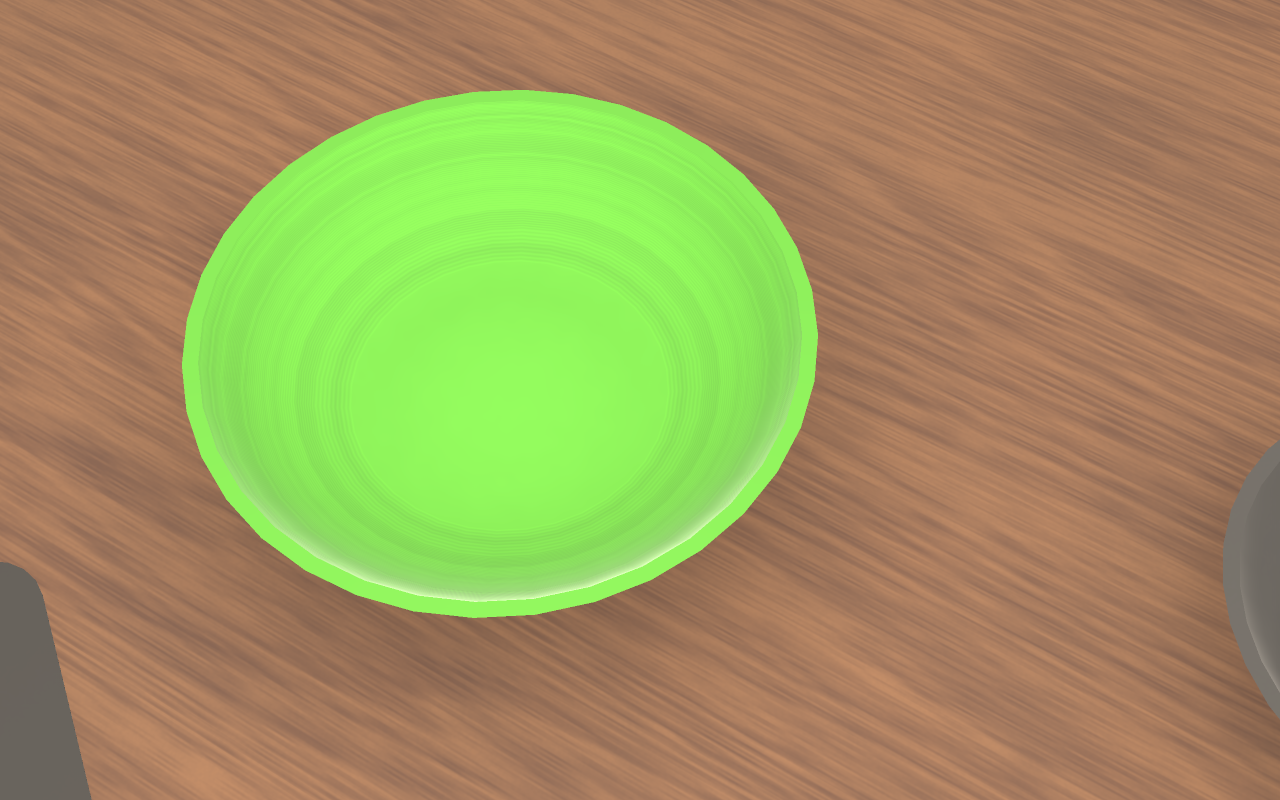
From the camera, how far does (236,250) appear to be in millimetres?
321

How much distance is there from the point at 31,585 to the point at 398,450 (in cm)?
7.4

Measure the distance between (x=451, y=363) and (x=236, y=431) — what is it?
0.155ft

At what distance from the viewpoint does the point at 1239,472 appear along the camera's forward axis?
323 mm

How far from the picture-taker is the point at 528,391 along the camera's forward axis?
0.329 meters

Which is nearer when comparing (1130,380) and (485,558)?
(485,558)

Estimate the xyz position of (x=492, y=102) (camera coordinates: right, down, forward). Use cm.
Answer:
(-3.1, -6.2, 34.0)

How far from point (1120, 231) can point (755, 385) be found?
96 mm

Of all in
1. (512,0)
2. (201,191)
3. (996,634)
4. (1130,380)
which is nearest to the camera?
(996,634)

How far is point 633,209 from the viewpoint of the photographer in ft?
1.124

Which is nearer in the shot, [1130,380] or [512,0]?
[1130,380]

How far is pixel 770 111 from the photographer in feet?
1.223

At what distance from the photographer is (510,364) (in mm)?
332

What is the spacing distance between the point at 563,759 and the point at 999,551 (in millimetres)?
93

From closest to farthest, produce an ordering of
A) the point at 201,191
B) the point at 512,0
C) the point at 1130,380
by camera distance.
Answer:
the point at 1130,380, the point at 201,191, the point at 512,0

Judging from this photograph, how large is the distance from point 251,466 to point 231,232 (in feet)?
0.165

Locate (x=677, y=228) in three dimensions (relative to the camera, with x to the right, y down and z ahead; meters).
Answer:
(0.008, -0.036, 0.339)

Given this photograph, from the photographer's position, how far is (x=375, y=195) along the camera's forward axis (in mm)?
341

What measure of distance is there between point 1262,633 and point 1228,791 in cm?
2.9

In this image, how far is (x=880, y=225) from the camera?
355 millimetres

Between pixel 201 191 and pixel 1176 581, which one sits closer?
pixel 1176 581

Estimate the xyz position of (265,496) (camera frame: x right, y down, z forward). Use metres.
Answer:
(-0.069, 0.018, 0.299)

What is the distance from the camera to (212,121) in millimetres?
372
